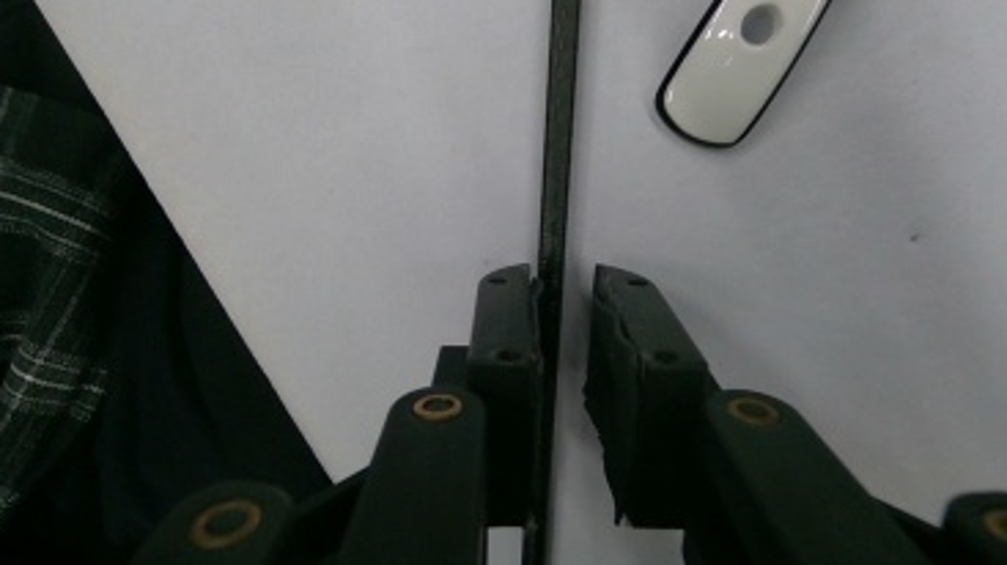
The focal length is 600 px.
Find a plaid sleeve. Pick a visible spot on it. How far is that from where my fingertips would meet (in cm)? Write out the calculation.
Where the fingertips would meet: pixel (548, 304), depth ≈ 11.2 cm
Plaid sleeve: pixel (28, 174), depth ≈ 19.2 cm
Forward = object depth - fingertip depth = 19.2 - 11.2 = 8.0 cm
Right of the fingertips ≈ -16.2 cm
Down from the fingertips ≈ -3.7 cm
Straight-line distance = sqrt(forward^2 + right^2 + down^2) = sqrt(8.0^2 + (-16.2)^2 + (-3.7)^2) = 18.4 cm
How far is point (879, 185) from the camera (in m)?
0.100
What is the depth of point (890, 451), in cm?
10.5
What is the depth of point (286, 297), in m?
0.115
